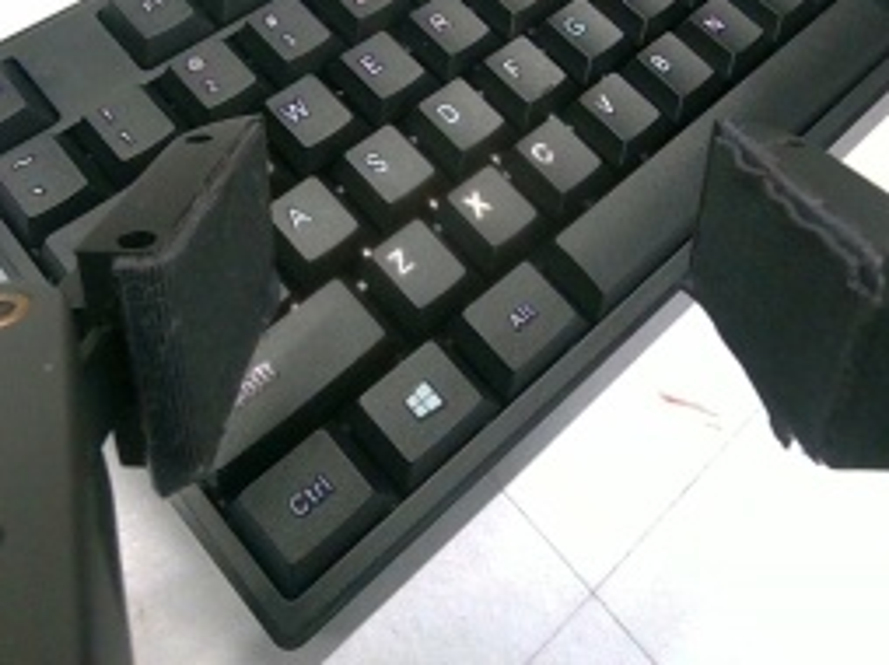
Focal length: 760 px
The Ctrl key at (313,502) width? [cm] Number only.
2.0

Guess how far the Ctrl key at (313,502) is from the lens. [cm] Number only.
12.0

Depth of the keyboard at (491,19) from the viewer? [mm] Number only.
169

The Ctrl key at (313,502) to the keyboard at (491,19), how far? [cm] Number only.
10.8

